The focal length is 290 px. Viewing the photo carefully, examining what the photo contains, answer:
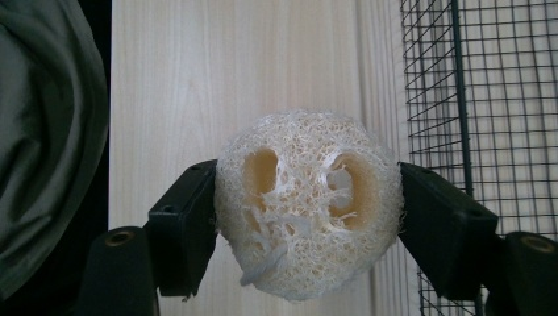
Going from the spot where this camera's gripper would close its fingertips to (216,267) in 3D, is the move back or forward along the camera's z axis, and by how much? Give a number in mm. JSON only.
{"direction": "forward", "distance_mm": 113}

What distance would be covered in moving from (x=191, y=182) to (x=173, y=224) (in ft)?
0.059

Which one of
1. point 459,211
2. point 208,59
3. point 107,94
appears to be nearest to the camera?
point 459,211

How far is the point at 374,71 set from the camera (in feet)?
0.768

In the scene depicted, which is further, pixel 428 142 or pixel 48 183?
pixel 48 183

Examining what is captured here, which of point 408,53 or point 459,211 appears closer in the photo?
point 459,211

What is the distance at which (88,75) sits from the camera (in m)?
0.324

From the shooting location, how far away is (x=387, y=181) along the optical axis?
8.5 centimetres

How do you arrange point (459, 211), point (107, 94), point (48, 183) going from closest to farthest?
point (459, 211) < point (48, 183) < point (107, 94)

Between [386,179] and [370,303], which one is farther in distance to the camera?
[370,303]

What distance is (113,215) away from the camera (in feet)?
0.762

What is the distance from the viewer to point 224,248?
22.7cm

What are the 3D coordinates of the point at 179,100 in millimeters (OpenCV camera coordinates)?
(-82, -48, 238)

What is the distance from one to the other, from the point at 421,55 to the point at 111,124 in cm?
26.4

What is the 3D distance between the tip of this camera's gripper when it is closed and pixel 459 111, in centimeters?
10.0

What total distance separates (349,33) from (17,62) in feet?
1.046

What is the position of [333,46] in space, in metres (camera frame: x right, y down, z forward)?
(0.046, -0.092, 0.237)

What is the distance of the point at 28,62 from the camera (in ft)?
0.932

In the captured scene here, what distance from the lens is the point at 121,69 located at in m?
0.243

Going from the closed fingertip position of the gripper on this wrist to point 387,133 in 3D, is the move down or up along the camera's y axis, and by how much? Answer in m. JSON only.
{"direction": "up", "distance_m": 0.026}

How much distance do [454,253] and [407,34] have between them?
0.719ft

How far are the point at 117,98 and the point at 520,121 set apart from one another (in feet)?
1.081

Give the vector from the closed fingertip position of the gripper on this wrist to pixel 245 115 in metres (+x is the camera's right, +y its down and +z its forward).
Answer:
(-0.036, -0.041, 0.123)

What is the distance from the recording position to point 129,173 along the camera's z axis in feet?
0.770

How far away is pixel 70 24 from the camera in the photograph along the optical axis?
0.324 meters

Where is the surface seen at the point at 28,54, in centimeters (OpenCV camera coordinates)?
(-25.4, -10.5, 28.9)

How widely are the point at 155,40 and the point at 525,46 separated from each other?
30.7 cm
